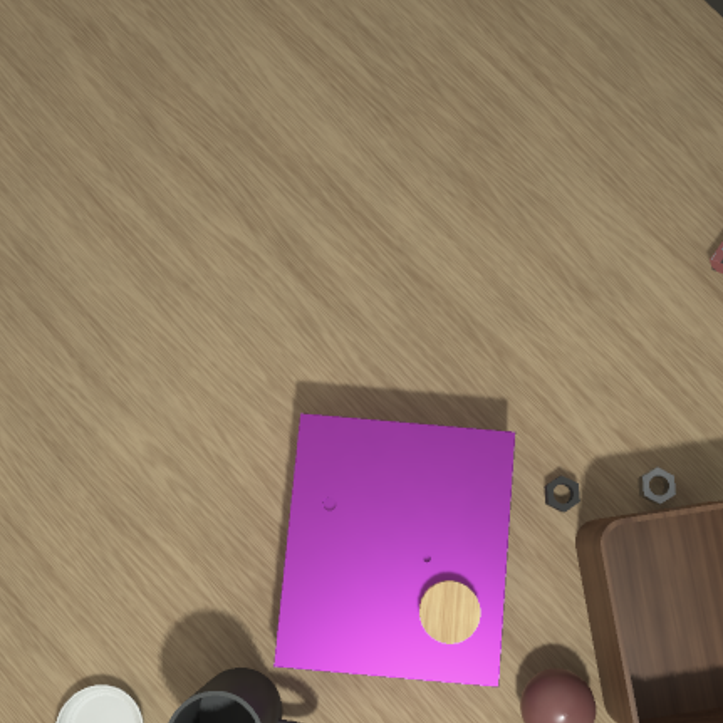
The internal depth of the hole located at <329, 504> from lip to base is 3 millimetres.
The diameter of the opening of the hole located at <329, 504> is 10 millimetres.
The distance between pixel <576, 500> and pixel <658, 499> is 66 millimetres.
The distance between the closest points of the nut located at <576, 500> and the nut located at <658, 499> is 52 millimetres.
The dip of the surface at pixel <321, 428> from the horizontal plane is 0 degrees.
